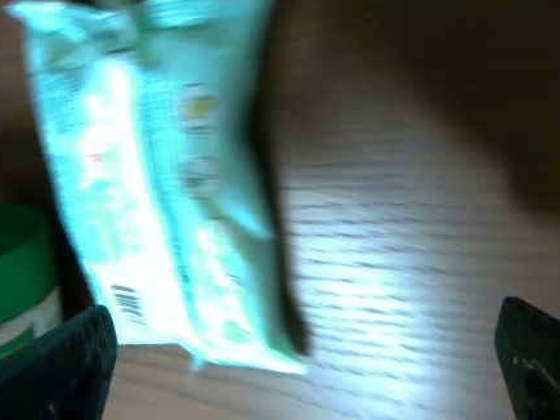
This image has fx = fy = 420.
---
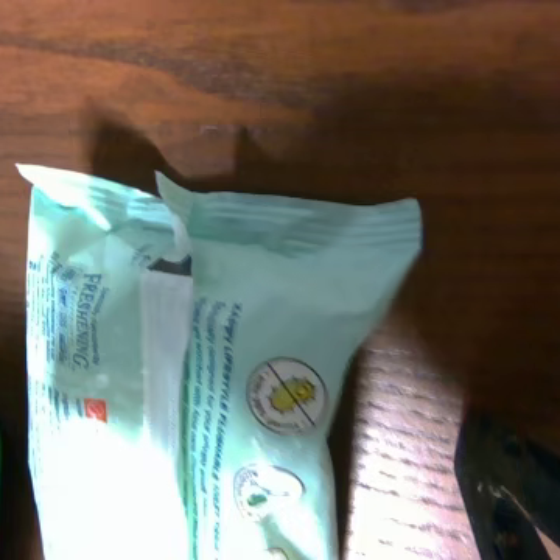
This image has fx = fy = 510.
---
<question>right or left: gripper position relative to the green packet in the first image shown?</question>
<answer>Right.</answer>
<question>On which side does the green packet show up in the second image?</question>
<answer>Left.</answer>
